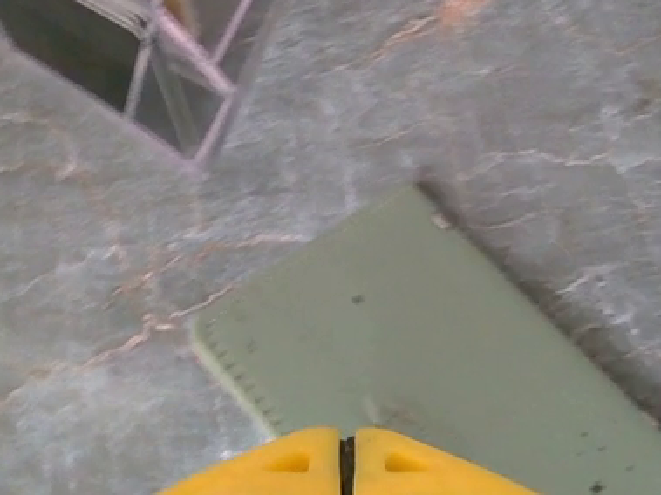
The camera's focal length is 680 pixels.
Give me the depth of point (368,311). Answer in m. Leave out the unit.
0.157
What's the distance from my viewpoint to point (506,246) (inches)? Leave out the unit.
7.5
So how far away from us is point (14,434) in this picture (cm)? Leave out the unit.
28.1
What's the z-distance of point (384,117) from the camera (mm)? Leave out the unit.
203
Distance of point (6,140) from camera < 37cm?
Yep.
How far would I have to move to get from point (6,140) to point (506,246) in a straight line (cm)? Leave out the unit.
20.0
